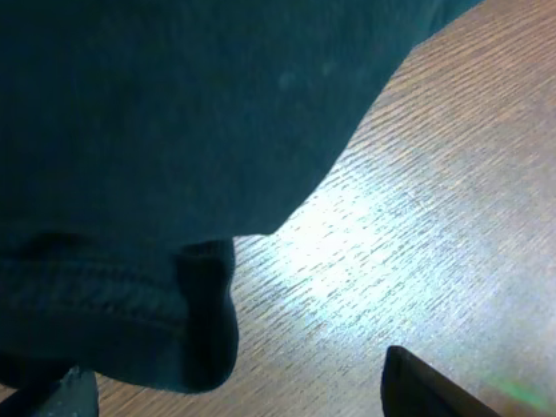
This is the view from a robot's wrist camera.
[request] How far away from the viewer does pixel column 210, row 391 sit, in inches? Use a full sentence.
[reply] The camera sees pixel column 210, row 391 at a depth of 5.1 inches.
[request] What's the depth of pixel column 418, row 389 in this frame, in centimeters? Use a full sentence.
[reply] Measured from the camera, pixel column 418, row 389 is 7.8 centimeters away.
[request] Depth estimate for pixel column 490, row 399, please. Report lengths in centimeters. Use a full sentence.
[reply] The z-distance from the camera to pixel column 490, row 399 is 21.9 centimeters.
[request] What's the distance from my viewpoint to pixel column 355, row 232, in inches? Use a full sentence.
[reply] From where the picture was taken, pixel column 355, row 232 is about 6.2 inches away.
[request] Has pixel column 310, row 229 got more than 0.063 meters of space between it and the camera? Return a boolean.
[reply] True
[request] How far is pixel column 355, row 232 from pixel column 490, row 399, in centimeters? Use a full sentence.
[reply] Pixel column 355, row 232 and pixel column 490, row 399 sit about 13.1 centimeters from each other.
